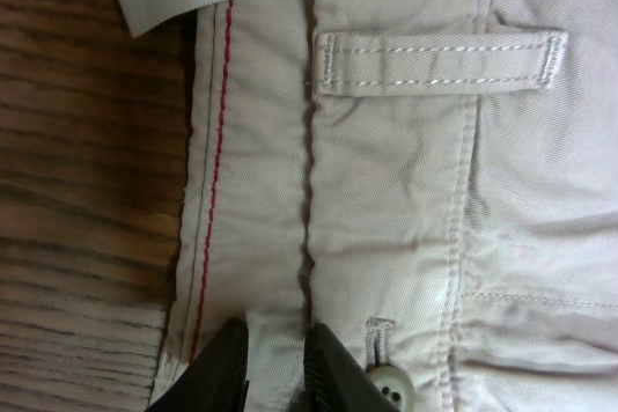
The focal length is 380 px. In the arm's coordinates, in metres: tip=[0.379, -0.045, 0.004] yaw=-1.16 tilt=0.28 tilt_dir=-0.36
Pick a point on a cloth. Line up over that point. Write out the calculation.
Cloth: pixel (443, 193)
Spot straight below the gripper: (270, 323)
Gap right in the image ~ 0.044 m
Gap up in the image ~ 0.035 m
Image right, in the arm's axes = (cos(yaw), sin(yaw)) = (cos(-1.16), sin(-1.16)) = (0.399, -0.917)
Image up, in the arm's axes = (-sin(yaw), cos(yaw)) = (0.917, 0.399)
Move = gap right * image right + gap up * image up = 0.044 * (0.399, -0.917) + 0.035 * (0.917, 0.399) = (0.050, -0.026) m
Goal = tip + move = (0.379, -0.045) + (0.050, -0.026) = (0.429, -0.071) m
Distance to move = sqrt(0.050**2 + (-0.026)**2) = 0.056 m
Lined up before moving (within 0.02 m)? 0.056 >= 0.02, so no
